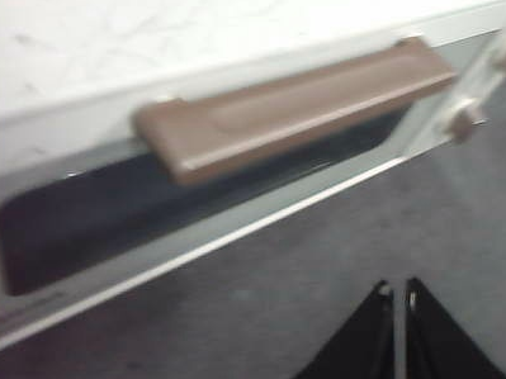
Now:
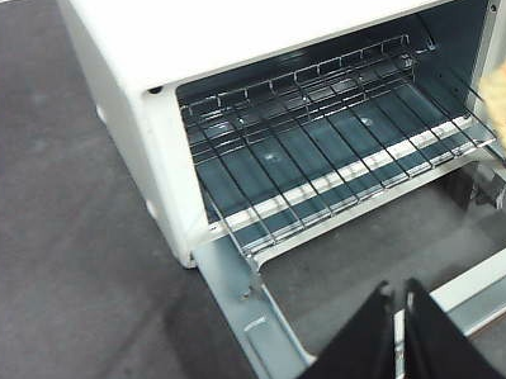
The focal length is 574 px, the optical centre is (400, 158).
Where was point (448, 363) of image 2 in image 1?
on the gripper
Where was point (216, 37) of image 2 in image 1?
[18, 44]
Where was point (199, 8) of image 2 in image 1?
out of view
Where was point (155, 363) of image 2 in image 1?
out of view
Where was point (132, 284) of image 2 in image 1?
out of view
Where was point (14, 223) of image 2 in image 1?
out of view
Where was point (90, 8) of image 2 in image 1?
out of view
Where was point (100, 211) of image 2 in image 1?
out of view
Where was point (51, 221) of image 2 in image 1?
out of view
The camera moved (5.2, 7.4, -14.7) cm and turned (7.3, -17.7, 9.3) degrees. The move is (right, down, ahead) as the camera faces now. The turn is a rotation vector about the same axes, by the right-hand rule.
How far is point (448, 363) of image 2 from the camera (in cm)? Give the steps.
Match in image 1: it moves with the camera, so can't triangulate
Depth ~ 8.5 cm
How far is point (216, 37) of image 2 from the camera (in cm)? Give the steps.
Match in image 1: (18, 44)
Lens distortion: small
Corrected for the turn = (18, 44) rotated by (-7.3, 17.7, -9.3) degrees = (233, 170)
Disparity in y = 170 - 37 = 133 px
Pixels from centre = 170 - 158 = 12 px
Depth = (focal length * move down - pixels from centre * move ahead) / disparity = (574 * 7.4 - 12 * (-14.7)) / 133 = (4247.6 - (-176.4)) / 133 = 4424 / 133 = 33.3 cm
